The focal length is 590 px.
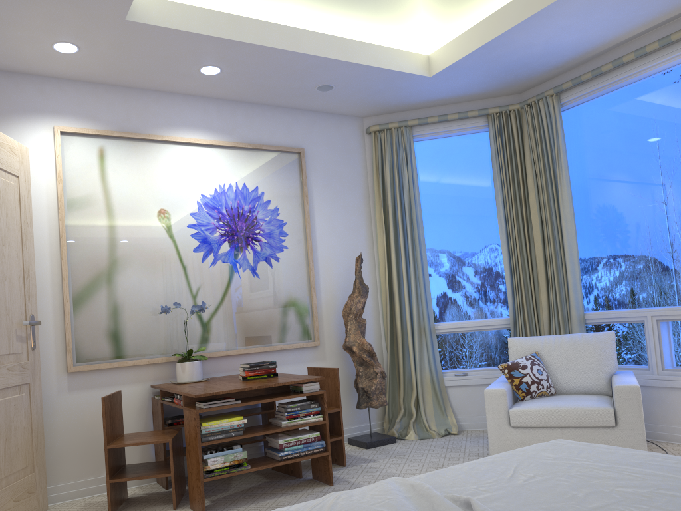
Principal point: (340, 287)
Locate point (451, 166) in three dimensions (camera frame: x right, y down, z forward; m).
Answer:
(0.88, -0.95, 4.63)

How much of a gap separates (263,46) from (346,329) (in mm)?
1961

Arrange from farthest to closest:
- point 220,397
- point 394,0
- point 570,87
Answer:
1. point 570,87
2. point 394,0
3. point 220,397

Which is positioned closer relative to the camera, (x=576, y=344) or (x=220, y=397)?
(x=220, y=397)

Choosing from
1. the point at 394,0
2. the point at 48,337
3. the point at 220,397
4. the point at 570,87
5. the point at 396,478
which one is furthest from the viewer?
the point at 570,87

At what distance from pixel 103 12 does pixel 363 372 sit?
2.73 m

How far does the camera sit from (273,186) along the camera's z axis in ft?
13.9

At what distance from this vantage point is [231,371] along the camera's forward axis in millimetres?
3959

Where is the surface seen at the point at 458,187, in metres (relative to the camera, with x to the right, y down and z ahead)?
(0.92, -0.78, 4.61)

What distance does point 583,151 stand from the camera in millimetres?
4111

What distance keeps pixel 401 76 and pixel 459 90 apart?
0.58 meters

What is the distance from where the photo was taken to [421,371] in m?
4.47

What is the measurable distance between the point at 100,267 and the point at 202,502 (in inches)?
62.1

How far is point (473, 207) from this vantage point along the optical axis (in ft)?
15.0

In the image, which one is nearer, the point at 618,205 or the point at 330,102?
the point at 618,205

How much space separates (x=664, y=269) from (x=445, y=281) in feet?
4.99

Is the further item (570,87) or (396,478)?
(570,87)

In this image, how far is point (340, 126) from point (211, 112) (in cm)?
104

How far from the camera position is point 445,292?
4604 mm

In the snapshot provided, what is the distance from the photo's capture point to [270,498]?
122 inches

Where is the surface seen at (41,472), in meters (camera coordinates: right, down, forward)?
(-1.60, 0.99, 3.16)

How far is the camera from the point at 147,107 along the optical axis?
3823mm

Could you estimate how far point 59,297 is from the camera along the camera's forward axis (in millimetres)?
3455
